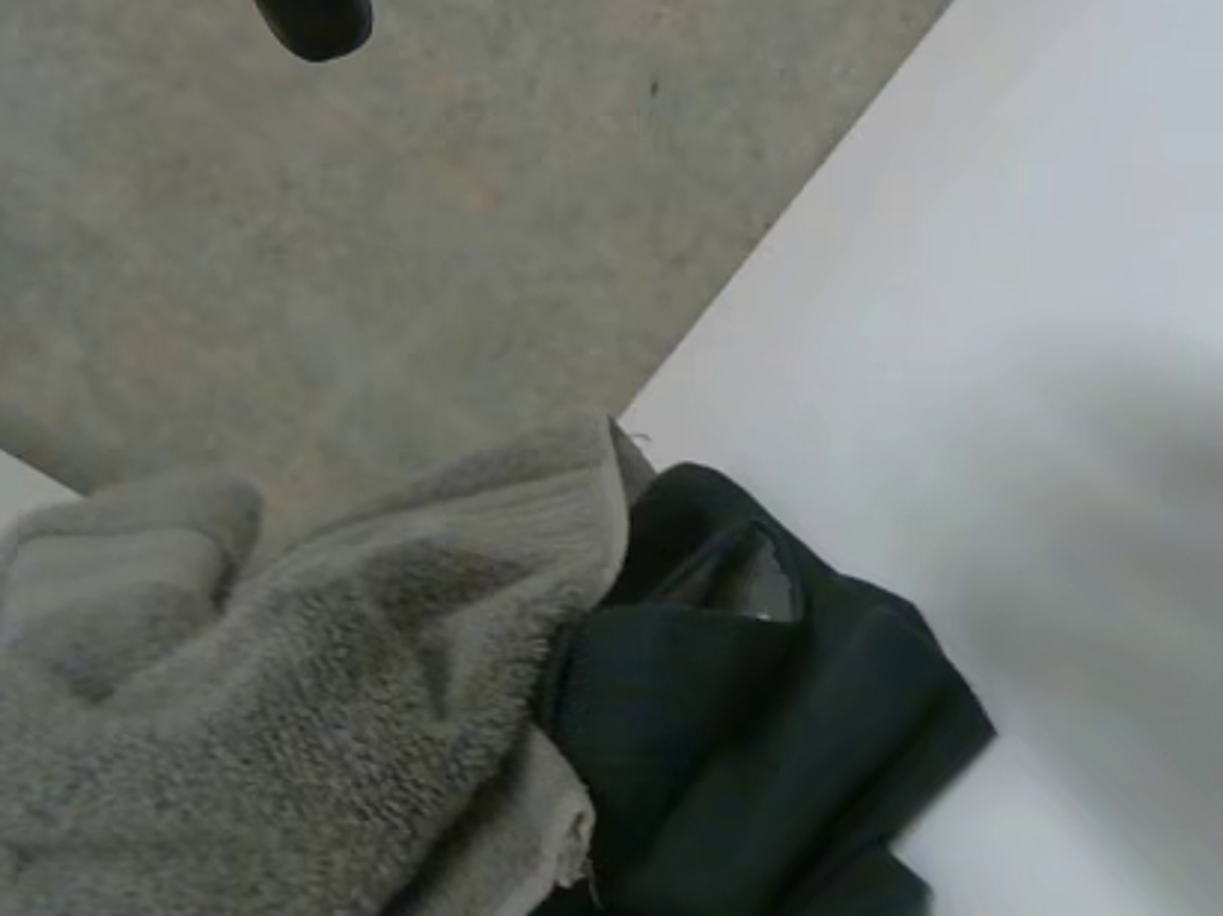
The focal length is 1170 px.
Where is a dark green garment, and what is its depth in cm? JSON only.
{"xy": [724, 768], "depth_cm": 27.1}
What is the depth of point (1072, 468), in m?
0.299
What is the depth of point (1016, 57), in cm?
52.1
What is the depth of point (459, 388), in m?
0.656
